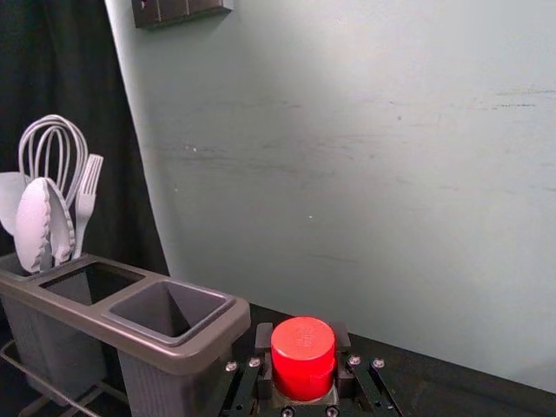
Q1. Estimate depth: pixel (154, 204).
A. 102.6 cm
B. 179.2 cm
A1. A

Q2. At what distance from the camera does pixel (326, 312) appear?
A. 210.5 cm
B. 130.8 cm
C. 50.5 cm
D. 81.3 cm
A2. D

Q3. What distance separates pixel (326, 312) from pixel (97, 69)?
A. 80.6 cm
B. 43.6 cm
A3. A

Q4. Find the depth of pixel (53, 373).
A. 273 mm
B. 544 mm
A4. A

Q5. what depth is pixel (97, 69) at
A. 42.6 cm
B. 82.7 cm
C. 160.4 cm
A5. B

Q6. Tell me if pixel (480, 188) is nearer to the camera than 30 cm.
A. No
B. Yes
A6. A

